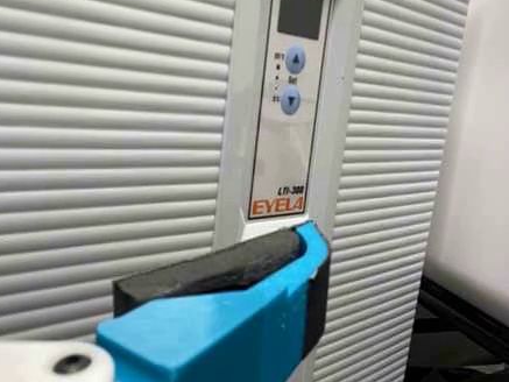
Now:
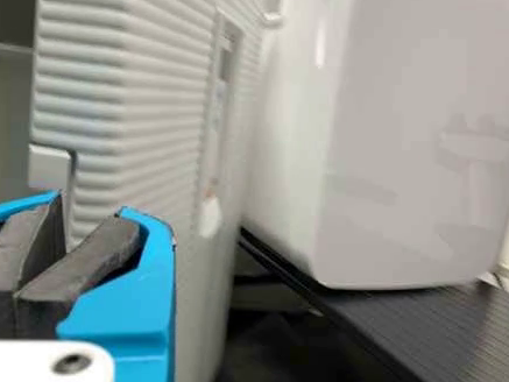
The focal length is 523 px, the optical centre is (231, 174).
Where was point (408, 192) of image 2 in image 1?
out of view
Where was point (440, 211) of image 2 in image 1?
out of view
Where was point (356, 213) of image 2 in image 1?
out of view
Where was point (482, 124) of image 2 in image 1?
out of view
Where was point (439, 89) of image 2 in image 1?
out of view
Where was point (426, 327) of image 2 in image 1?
out of view
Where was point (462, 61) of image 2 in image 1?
out of view
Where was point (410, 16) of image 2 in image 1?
out of view
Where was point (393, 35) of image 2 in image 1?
out of view
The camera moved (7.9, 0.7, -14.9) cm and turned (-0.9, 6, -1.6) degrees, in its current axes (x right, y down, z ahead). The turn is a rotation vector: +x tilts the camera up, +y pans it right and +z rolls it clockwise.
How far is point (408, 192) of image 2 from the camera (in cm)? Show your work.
In image 1: out of view, so can't triangulate
Depth ≈ 46.8 cm
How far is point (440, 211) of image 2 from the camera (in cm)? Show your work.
In image 1: out of view, so can't triangulate
Depth ≈ 48.9 cm
